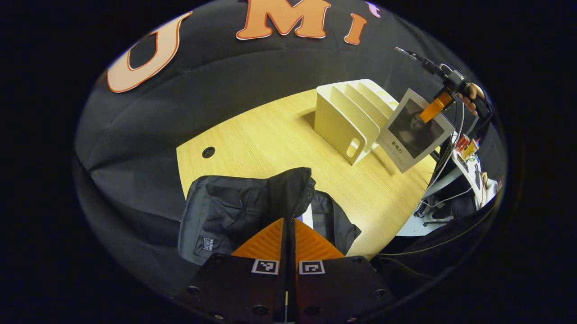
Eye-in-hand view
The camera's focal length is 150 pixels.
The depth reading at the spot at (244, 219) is 31.6cm.
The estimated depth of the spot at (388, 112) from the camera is 42.2cm.
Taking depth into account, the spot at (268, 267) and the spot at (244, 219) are 28.6cm apart.
